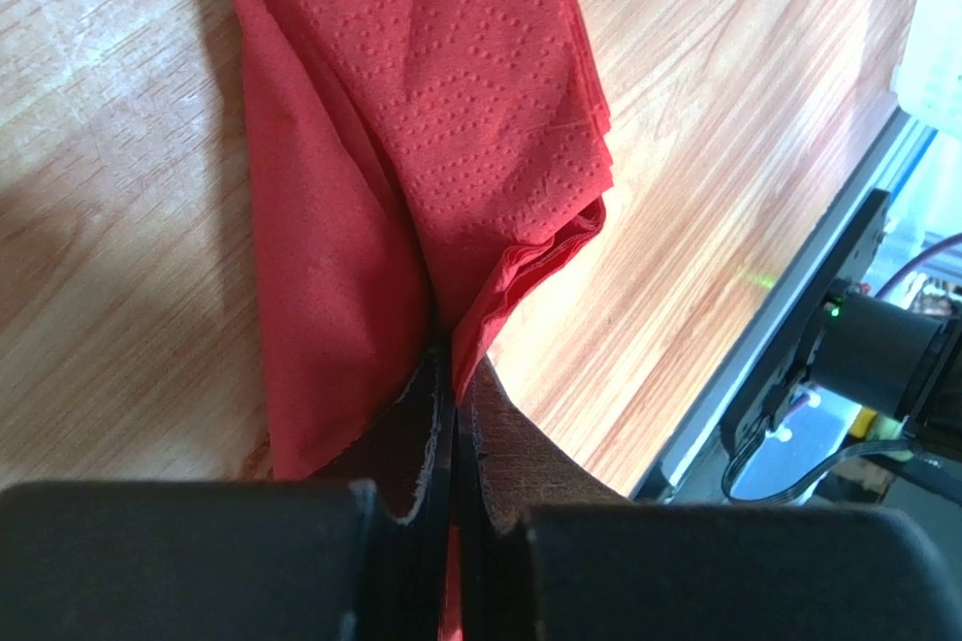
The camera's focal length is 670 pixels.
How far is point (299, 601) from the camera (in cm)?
3.0
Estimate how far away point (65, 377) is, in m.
0.09
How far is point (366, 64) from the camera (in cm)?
8.9
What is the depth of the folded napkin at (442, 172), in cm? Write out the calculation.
Physical size ≈ 5.3 cm
Endpoints: (252, 190), (610, 157)
Size in the image = √((610 − 252)² + (190 − 157)²) = 360 px
Distance from the camera = focal length × physical size ÷ size in the image = 670 × 5.3 ÷ 360 = 9.9 cm
